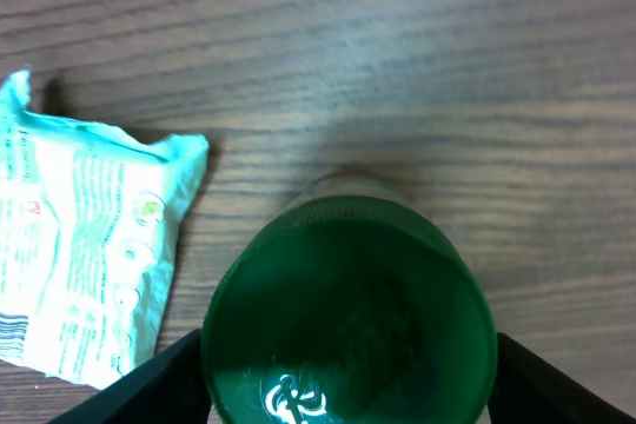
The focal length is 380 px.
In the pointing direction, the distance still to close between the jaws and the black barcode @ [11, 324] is 4.7cm.
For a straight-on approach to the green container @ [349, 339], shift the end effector 0.0cm to the left and 1.5cm up.
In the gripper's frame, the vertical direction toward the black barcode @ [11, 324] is down.
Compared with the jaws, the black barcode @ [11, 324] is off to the left.
